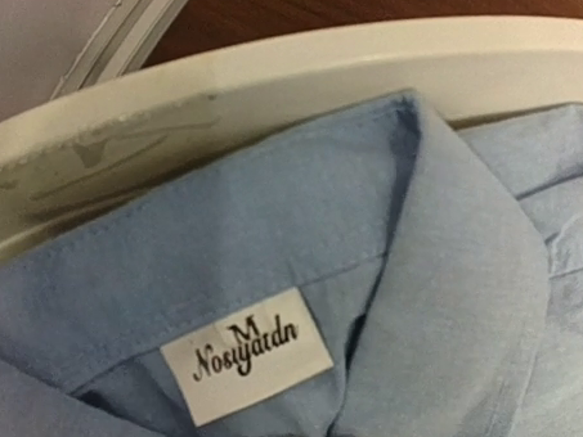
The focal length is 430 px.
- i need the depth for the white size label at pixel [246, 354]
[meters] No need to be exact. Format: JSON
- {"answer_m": 0.08}
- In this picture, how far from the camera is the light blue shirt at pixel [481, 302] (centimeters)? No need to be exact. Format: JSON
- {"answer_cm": 8}
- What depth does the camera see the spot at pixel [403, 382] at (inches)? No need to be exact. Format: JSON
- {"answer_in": 3}
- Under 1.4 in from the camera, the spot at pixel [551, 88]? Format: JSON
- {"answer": false}
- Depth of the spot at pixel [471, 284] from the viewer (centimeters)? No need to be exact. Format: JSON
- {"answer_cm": 8}
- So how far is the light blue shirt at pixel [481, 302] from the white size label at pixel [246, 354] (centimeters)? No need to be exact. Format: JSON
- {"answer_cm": 5}
